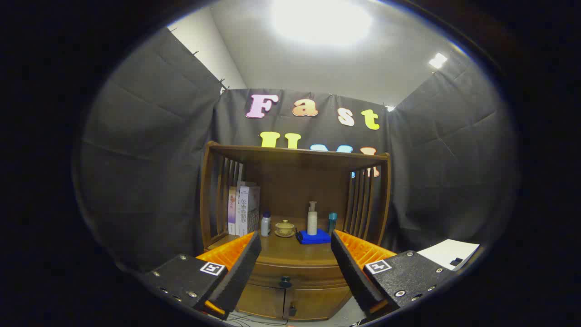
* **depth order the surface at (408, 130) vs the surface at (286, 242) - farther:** surface at (408, 130)
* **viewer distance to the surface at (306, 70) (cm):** 193.5
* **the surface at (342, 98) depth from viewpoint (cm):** 130.9
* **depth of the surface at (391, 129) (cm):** 119.3
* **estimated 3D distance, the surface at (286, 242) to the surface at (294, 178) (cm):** 34.9
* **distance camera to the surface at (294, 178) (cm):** 73.4
